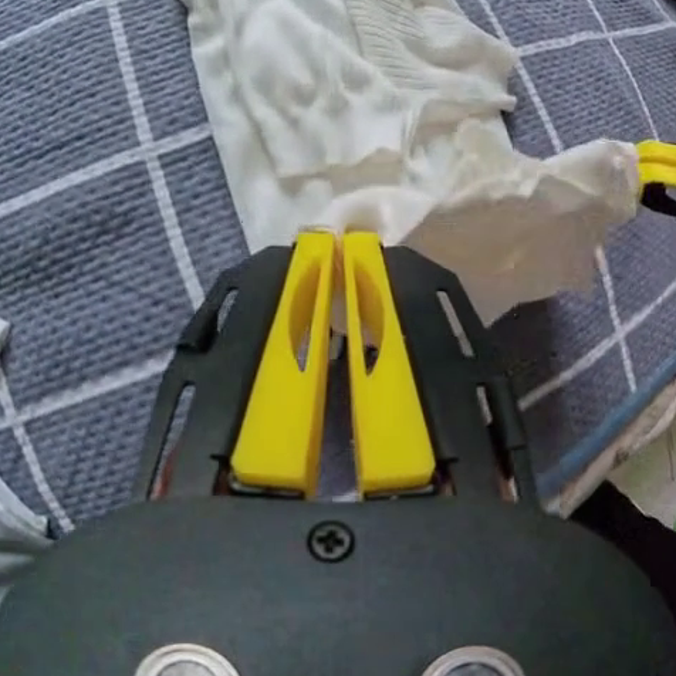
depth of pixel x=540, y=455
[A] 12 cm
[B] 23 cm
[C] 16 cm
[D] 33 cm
D
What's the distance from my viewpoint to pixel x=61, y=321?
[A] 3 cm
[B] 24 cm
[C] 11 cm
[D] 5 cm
B
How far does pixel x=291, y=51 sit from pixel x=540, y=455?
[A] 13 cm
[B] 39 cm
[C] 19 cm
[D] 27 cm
B
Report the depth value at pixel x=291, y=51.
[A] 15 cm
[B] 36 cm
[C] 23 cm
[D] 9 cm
C
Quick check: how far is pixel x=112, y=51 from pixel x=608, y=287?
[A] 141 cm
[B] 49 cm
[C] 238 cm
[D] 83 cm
B
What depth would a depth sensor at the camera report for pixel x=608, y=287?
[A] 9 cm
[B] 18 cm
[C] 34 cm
C
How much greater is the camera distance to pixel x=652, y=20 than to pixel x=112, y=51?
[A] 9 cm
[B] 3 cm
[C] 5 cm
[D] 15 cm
A
